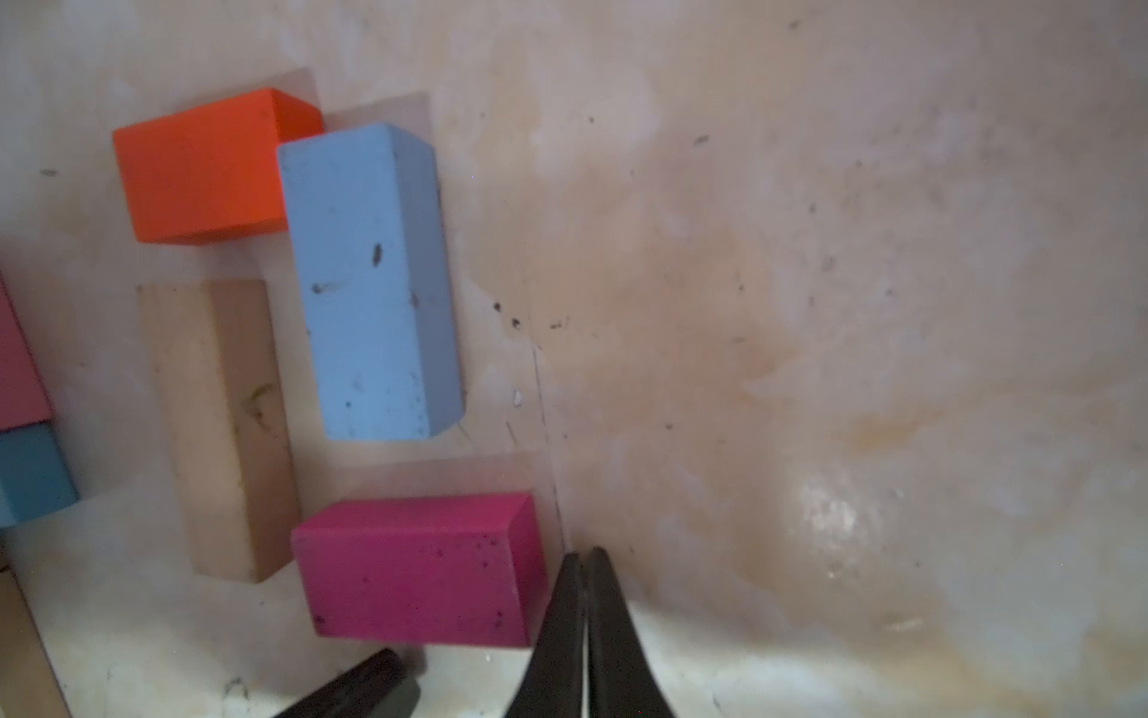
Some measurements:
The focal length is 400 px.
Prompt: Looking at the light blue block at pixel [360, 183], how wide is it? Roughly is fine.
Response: 3 centimetres

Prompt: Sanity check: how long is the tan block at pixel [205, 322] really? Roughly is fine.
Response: 7 centimetres

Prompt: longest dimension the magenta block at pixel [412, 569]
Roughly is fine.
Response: 6 centimetres

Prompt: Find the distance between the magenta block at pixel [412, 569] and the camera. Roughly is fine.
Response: 9 centimetres

